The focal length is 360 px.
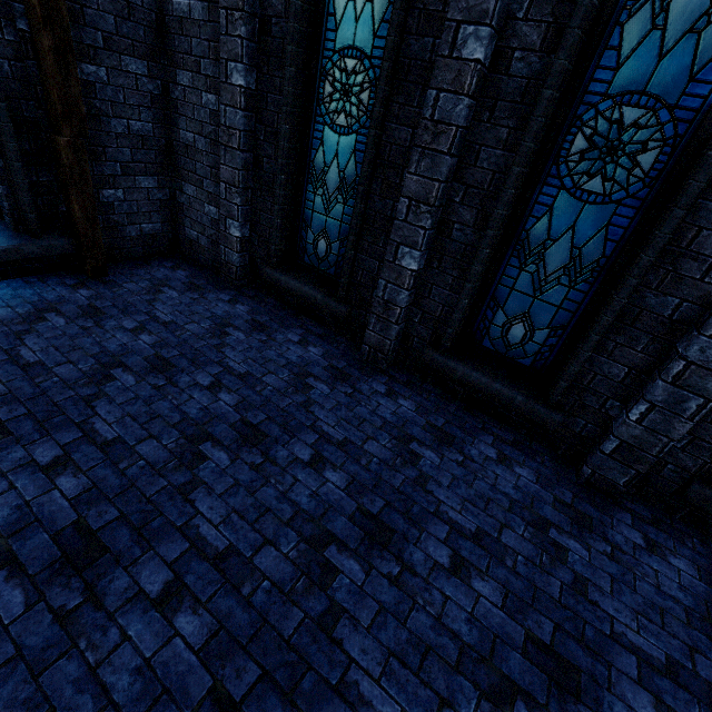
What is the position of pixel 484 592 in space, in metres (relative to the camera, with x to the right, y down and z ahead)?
(1.00, 1.83, 2.76)

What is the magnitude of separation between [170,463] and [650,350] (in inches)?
179

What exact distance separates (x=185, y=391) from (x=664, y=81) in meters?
5.18

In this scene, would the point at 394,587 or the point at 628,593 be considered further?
the point at 628,593

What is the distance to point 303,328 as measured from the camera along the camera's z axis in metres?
5.45

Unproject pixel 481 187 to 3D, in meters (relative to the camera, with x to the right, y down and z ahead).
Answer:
(1.30, -1.75, 3.70)

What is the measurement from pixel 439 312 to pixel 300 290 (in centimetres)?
215

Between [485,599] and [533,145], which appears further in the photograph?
[533,145]

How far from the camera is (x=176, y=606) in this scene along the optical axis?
2281 millimetres

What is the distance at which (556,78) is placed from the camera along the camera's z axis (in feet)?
9.81

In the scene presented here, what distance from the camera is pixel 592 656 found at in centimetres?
254

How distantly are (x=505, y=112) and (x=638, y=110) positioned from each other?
1065mm

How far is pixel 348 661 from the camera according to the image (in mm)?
2234

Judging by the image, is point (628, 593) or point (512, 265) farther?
point (512, 265)

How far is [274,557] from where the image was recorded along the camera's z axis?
8.68 feet

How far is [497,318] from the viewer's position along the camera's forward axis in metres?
4.33

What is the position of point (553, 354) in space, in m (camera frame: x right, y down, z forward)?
(2.29, -0.02, 4.12)

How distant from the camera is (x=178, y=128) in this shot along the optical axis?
555 cm

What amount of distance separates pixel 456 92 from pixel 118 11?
4630 millimetres

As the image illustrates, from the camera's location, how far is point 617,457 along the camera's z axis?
366 centimetres

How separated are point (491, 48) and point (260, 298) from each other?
4.34 meters

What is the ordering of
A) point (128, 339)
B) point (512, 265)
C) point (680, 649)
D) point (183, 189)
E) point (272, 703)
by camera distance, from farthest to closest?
point (183, 189) > point (128, 339) > point (512, 265) > point (680, 649) > point (272, 703)

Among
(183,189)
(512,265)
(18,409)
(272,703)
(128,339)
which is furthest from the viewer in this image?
(183,189)
